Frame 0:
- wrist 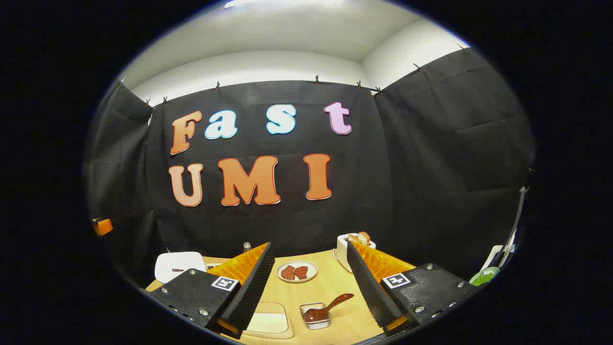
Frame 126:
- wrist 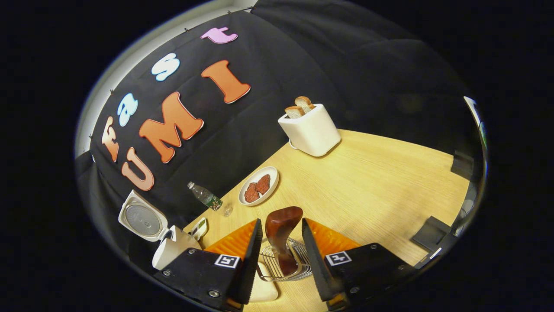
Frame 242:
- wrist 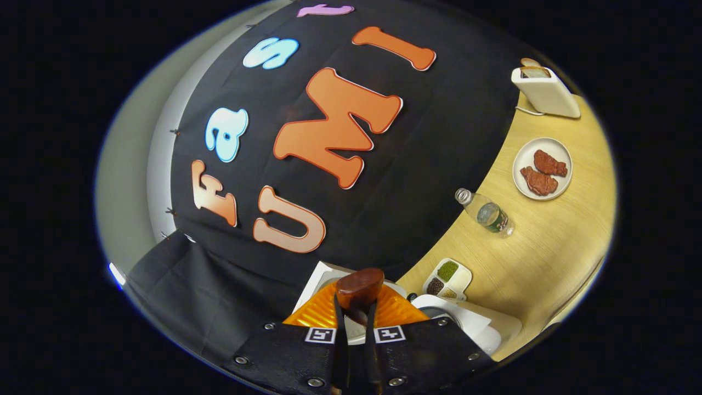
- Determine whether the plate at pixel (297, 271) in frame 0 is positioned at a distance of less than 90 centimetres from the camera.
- Yes.
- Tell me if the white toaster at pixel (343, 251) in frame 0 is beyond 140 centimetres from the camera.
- No.
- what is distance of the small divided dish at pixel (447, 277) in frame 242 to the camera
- 42 centimetres.
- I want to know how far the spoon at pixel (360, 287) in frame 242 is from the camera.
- 9 centimetres.
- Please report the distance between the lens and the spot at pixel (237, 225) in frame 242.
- 66 centimetres.
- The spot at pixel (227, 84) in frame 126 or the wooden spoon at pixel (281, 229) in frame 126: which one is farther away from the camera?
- The spot at pixel (227, 84) in frame 126.
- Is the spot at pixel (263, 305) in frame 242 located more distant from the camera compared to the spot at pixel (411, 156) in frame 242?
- Yes.
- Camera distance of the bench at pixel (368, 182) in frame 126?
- 23 centimetres.
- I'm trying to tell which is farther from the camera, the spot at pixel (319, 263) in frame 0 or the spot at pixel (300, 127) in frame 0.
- The spot at pixel (300, 127) in frame 0.
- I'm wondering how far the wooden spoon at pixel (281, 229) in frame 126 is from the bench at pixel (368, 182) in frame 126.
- 22 centimetres.
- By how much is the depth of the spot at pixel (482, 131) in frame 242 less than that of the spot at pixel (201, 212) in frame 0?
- 32 centimetres.
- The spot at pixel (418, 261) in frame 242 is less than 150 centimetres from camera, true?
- Yes.
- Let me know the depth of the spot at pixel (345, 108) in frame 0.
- 98 centimetres.
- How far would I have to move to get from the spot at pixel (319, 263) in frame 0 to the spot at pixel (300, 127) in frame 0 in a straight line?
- 87 centimetres.
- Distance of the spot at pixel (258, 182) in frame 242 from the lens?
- 56 centimetres.
